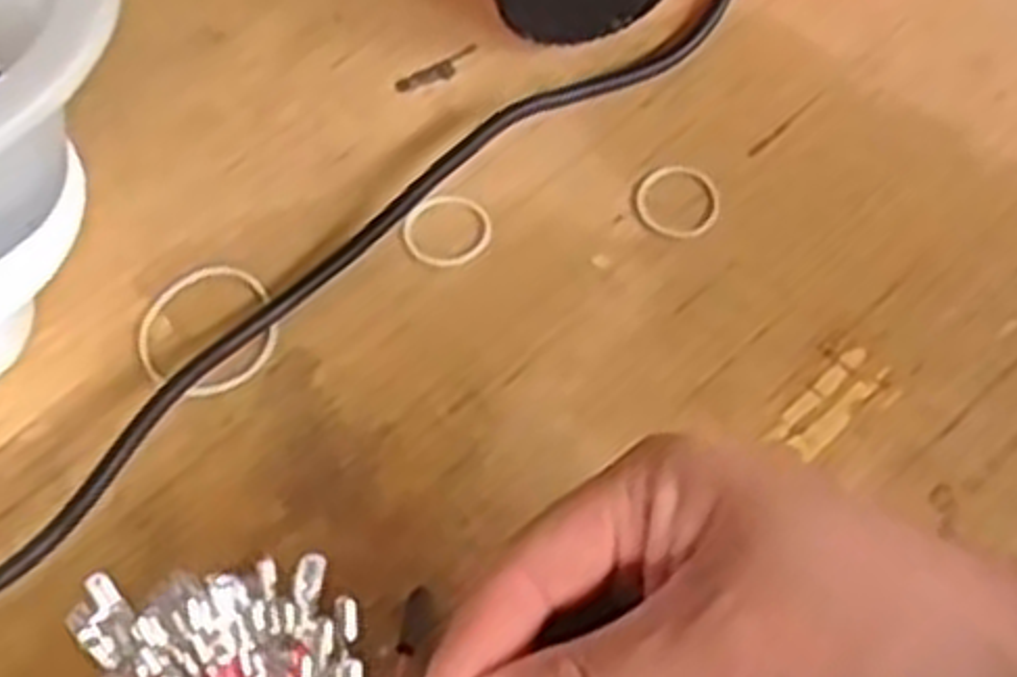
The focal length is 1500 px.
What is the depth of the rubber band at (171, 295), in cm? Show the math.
Opposite edges: (135, 334), (279, 334)
True span ≈ 4.8 cm
Span in the image = 279 - 135 = 144 px
Distance from the camera = focal length × true span / span in the image = 1500 × 4.8 / 144 = 50.0 cm
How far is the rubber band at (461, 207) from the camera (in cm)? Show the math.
Opposite edges: (399, 231), (493, 231)
True span ≈ 3.2 cm
Span in the image = 493 - 399 = 94 px
Distance from the camera = focal length × true span / span in the image = 1500 × 3.2 / 94 = 51.1 cm
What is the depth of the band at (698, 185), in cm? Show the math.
Opposite edges: (630, 203), (721, 203)
True span ≈ 3.1 cm
Span in the image = 721 - 630 = 91 px
Distance from the camera = focal length × true span / span in the image = 1500 × 3.1 / 91 = 51.1 cm
